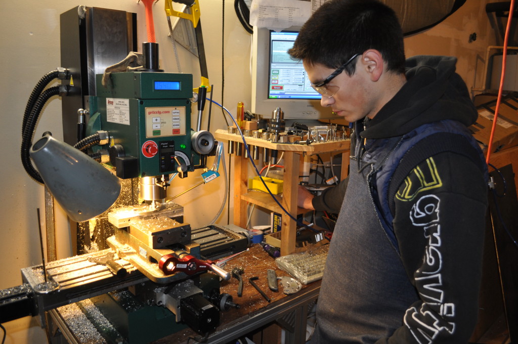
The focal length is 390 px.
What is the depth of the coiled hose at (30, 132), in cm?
127.0
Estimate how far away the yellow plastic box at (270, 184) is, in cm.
186.5
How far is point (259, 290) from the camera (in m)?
1.424
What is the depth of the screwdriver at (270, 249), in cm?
173.1
